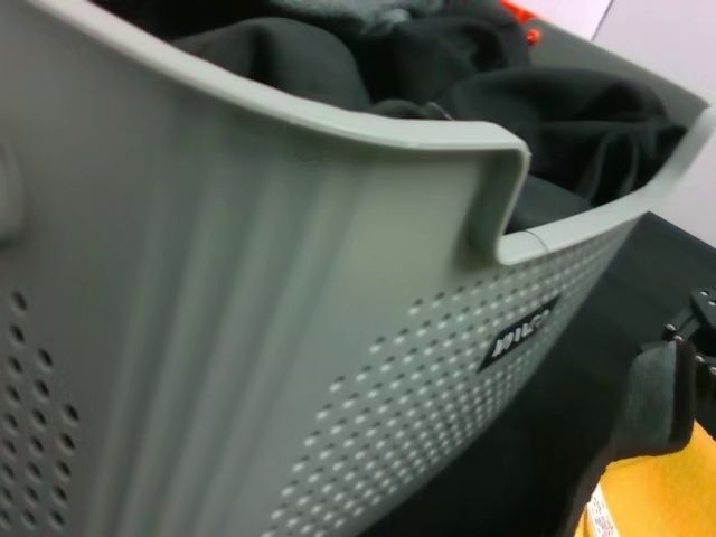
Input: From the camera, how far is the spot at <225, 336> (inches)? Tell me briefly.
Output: Maybe 5.4 in.
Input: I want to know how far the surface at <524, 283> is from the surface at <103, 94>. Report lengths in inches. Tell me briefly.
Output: About 6.0 in, straight-line.
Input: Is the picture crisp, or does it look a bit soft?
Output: It looks a bit soft and blurry, especially on the nearest part of the basket.
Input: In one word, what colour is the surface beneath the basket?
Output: Black
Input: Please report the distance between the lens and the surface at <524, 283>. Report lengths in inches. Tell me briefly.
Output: The depth is 9.0 in.
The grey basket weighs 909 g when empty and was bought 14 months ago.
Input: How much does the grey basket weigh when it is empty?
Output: 909 g
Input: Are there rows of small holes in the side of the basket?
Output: Yes, the side of the basket has many rows of small holes.
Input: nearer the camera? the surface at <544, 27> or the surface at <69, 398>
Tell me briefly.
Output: The nearer one is the surface at <69, 398>.
